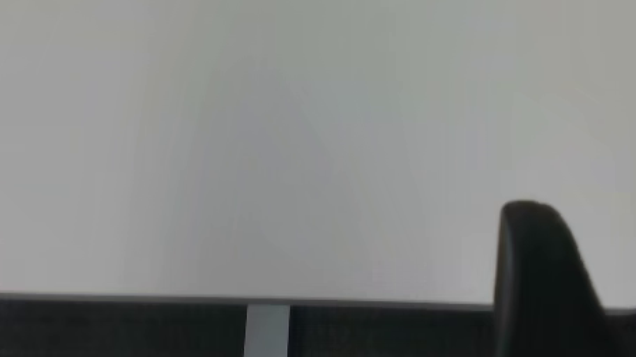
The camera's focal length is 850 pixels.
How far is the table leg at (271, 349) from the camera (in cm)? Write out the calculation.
Real size ≈ 5.8 cm
Endpoints: (245, 348), (287, 350)
Size in the image = √((287 − 245)² + (350 − 348)²) = 42 px
Depth = focal length × real size / size in the image = 850 × 5.8 / 42 = 117.4 cm
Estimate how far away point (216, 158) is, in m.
0.506
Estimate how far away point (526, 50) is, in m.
0.534
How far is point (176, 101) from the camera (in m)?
0.522
